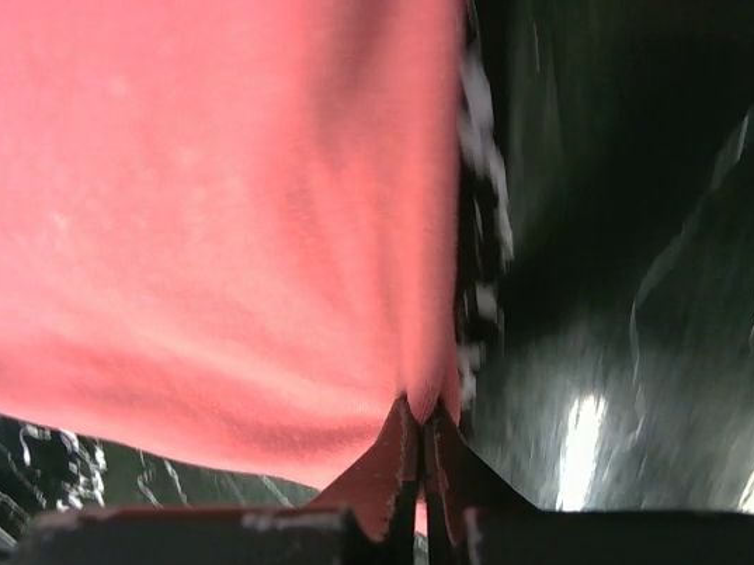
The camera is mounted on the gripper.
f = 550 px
Is the pink cloth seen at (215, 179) sitting left or right of the fingertips? Reply in plain English.
Answer: Measured against the claw, the pink cloth lies left.
Forward gap along the gripper's pointing direction between gripper tips and the pink cloth? Answer in mm. Reply in plain English.
Answer: Looking down the gripper's axis, the fingertips are behind the pink cloth by 31 mm.
